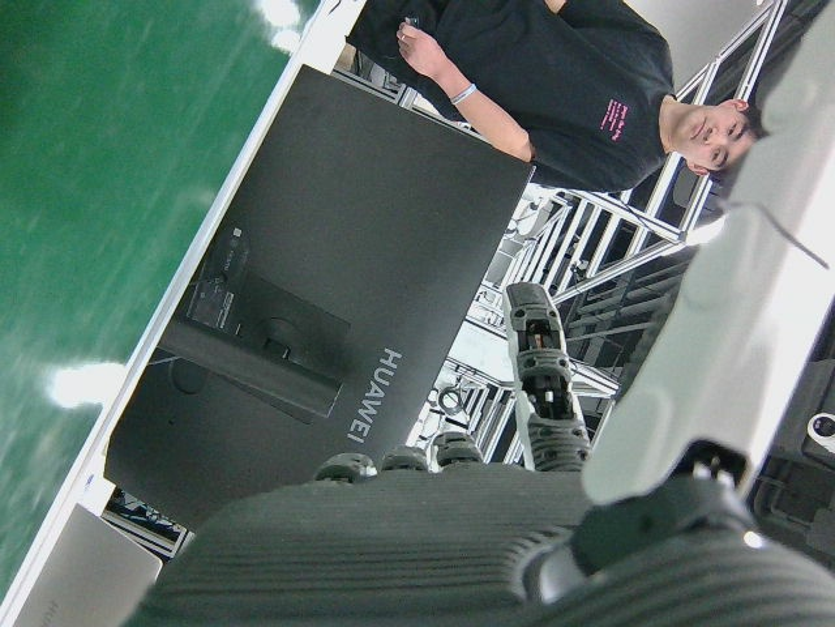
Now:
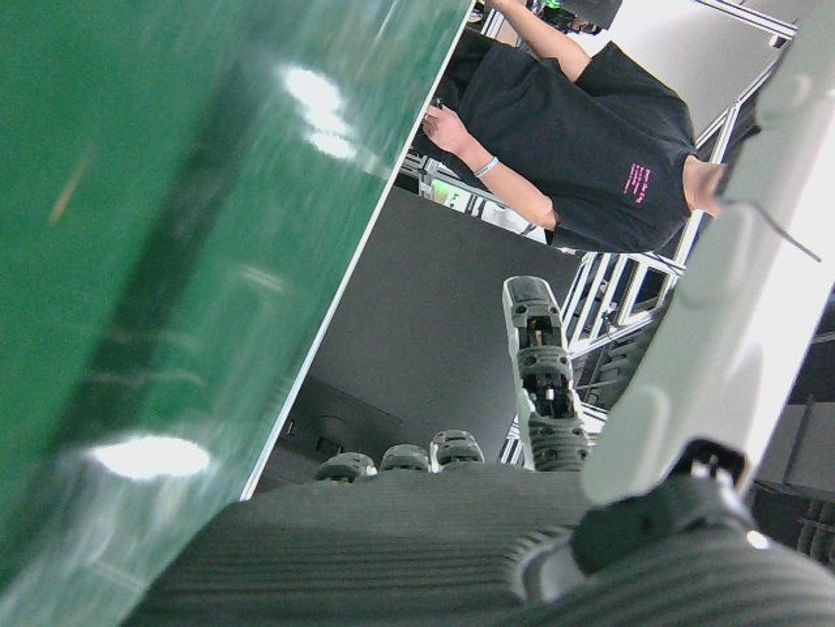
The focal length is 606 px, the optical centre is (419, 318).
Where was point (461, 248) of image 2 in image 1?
[414, 149]
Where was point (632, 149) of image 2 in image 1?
[610, 85]
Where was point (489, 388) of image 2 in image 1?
[437, 293]
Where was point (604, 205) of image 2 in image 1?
[579, 142]
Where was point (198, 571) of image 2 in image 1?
on the gripper
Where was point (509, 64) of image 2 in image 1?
out of view
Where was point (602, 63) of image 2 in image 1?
out of view
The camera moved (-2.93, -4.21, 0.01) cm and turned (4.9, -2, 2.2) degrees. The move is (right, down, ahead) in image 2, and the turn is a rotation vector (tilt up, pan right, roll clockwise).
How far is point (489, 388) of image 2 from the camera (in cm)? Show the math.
In image 1: (437, 293)
Lens distortion: small
Corrected for the turn = (437, 293) rotated by (-4.9, 2, -2.2) degrees = (458, 344)
Disparity in y = 344 − 388 = -44 px
Pixels from centre = 344 − 318 = 26 px
Depth = (focal length × move down − pixels from centre × move ahead) ÷ disparity = (606 × (-4.21) − 26 × 0.01) ÷ (-44) = (-2551.26 − 0.26) ÷ (-44) = -2551.52 ÷ (-44) = 58.0 cm
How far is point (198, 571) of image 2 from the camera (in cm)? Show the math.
In image 1: it moves with the camera, so can't triangulate
Estimated depth ≈ 7.6 cm
